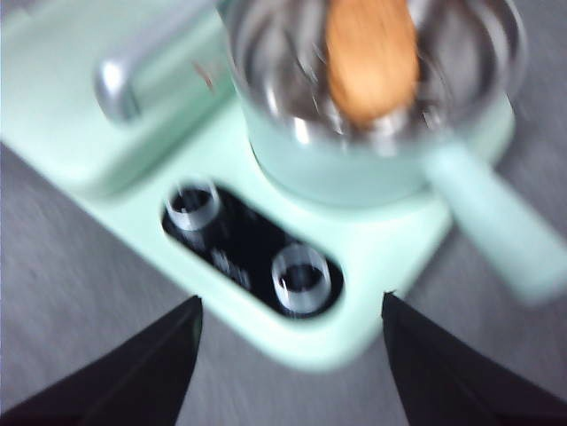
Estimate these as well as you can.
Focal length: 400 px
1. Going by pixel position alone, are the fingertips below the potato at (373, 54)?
Yes.
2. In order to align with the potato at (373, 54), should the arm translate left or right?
The lateral correction needed for the potato at (373, 54) is to the right.
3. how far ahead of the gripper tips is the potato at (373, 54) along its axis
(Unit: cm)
Along the gripper's pointing direction, the potato at (373, 54) lies ahead of the fingertips by 12.3 cm.
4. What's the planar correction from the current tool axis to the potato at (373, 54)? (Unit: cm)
To center the potato at (373, 54) on the tool axis, the gripper moves 4.3 cm to the right and 7.3 cm up.
